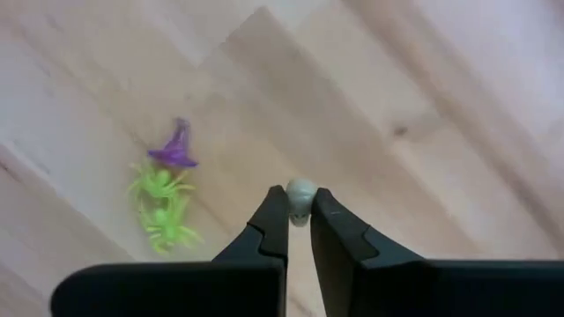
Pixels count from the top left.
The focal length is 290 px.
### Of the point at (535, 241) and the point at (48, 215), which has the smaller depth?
point at (48, 215)

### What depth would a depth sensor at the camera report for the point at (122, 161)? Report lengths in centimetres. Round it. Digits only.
14

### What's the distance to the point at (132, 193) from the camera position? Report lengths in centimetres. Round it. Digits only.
14

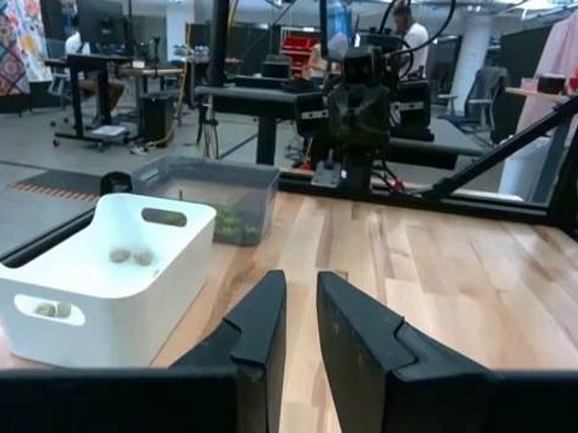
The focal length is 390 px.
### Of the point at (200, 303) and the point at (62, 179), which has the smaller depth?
point at (200, 303)

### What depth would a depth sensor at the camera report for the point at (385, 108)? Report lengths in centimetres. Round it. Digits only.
53

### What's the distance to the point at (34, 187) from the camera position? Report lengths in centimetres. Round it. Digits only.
304

